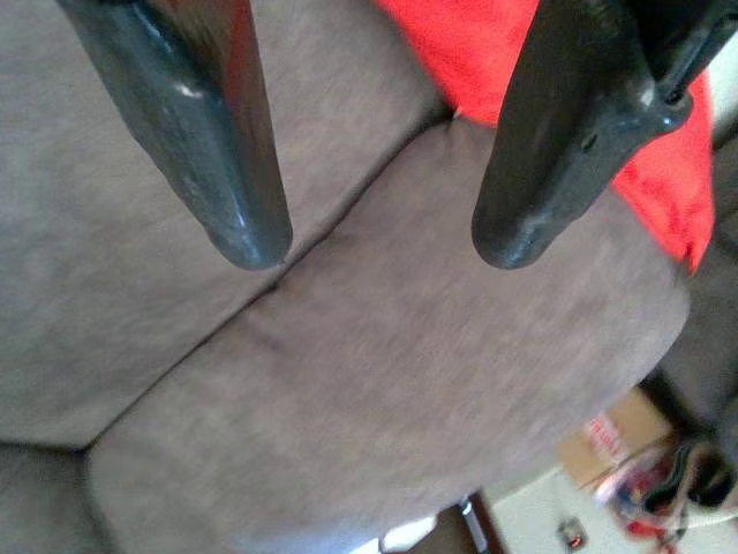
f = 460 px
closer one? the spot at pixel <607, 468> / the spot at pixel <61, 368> spot at pixel <61, 368>
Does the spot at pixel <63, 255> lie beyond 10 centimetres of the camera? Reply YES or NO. YES.
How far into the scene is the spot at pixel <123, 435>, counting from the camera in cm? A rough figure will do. 43
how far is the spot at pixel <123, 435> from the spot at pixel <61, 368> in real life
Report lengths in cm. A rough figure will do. 10
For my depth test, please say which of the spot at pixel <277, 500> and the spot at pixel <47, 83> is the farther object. spot at pixel <277, 500>
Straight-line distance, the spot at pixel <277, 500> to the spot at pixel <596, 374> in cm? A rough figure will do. 27
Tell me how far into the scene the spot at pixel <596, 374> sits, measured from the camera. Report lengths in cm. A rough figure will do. 32
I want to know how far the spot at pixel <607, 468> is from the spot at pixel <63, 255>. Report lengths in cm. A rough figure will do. 105
